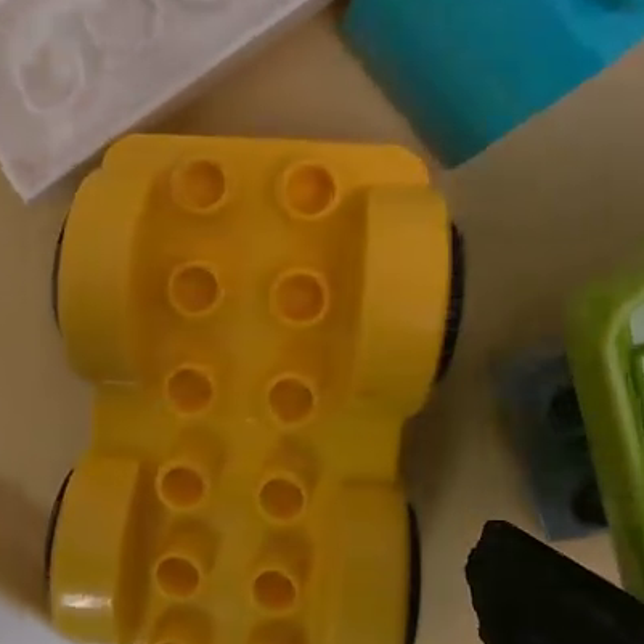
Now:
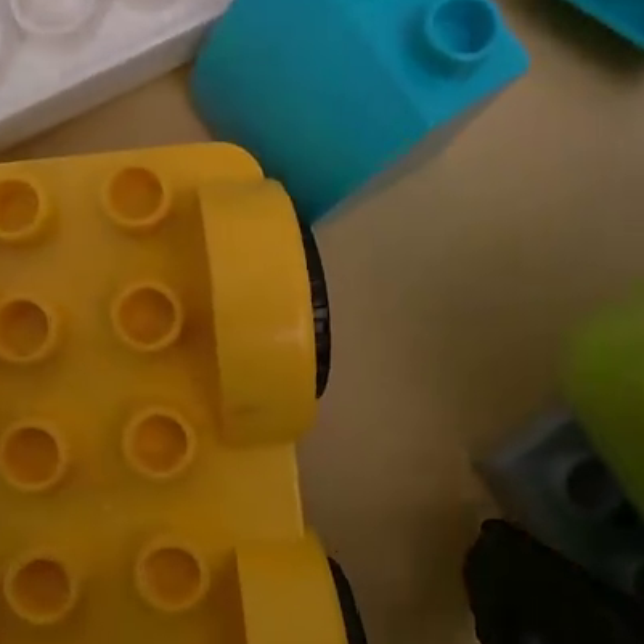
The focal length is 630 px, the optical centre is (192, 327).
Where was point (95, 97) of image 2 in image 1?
[253, 48]
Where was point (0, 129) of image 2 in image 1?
[174, 96]
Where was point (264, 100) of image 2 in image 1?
[422, 40]
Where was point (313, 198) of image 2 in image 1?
[473, 131]
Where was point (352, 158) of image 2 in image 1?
[514, 97]
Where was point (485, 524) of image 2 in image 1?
on the gripper
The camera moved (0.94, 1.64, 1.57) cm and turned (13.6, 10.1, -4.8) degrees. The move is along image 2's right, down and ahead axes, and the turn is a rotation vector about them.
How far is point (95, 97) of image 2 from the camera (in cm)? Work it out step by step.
In image 1: (253, 48)
Lens distortion: small
Without the rotation = (253, 48) rotated by (-13.6, -10.1, 4.8) degrees = (156, 215)
Parallax in y = 215 - 97 = 118 px
Pixels from centre = 215 - 327 = -112 px
Depth = (focal length × move down - pixels from centre × move ahead) / parallax = (630 × 1.64 - (-112) × 1.57) / 118 = (1033.2 - (-175.84)) / 118 = 1209.04 / 118 = 10.2 cm
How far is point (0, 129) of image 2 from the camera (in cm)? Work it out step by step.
In image 1: (174, 96)
Lens distortion: small
Without the rotation = (174, 96) rotated by (-13.6, -10.1, 4.8) degrees = (78, 247)
Parallax in y = 247 - 129 = 118 px
Pixels from centre = 247 - 327 = -80 px
Depth = (focal length × move down - pixels from centre × move ahead) / parallax = (630 × 1.64 - (-80) × 1.57) / 118 = (1033.2 - (-125.6)) / 118 = 1158.8 / 118 = 9.8 cm
